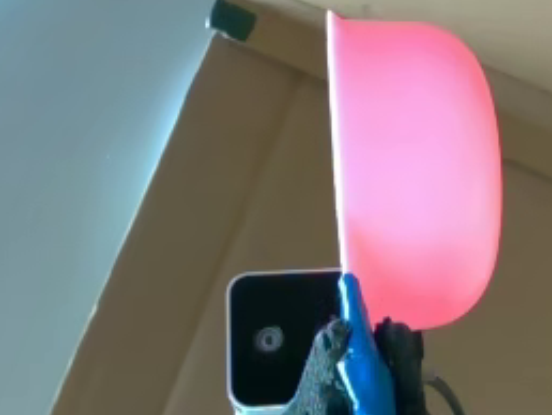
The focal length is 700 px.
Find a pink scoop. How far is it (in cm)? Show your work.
Location: (414, 118)
Opposite edges: (409, 24), (426, 327)
Size in the image = √((426 − 409)² + (327 − 24)²) = 303 px
True size ≈ 6.2 cm
Depth = focal length × true size / size in the image = 700 × 6.2 / 303 = 14.3 cm
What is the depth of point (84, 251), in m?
2.227
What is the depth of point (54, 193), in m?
2.242
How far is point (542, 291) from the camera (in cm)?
88.6
